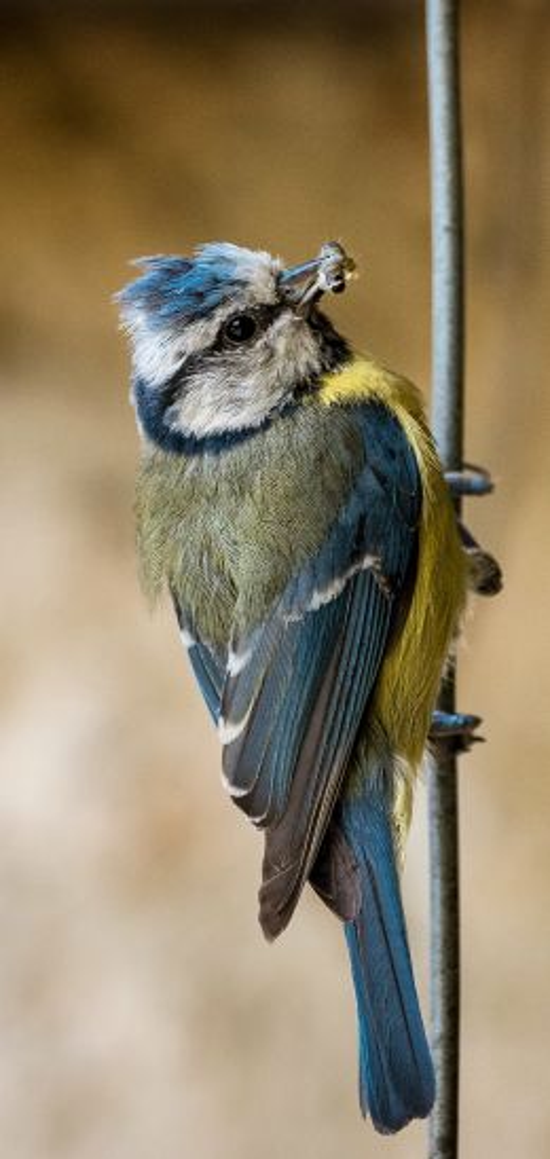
[request] How far back from the lens is the bird at pixel x=301, y=597 in millimetres?
[reply] The distance between the lens and the bird at pixel x=301, y=597 is 288 mm.
[request] camera to the spot at pixel x=199, y=914 distance pls
Answer in millimetres.
[reply] The estimated depth of the spot at pixel x=199, y=914 from the camera is 375 mm.
[request] Along the viewing direction, how far away is the spot at pixel x=5, y=959 in millimetres?
[reply] The spot at pixel x=5, y=959 lies at roughly 373 mm from the camera.
[request] the camera and the spot at pixel x=409, y=153 more than 200 mm apart? True or false?
[reply] True.
[request] Depth to the spot at pixel x=316, y=451, please. Answer in millimetres.
[reply] In this image, the depth of the spot at pixel x=316, y=451 is roughly 297 mm.
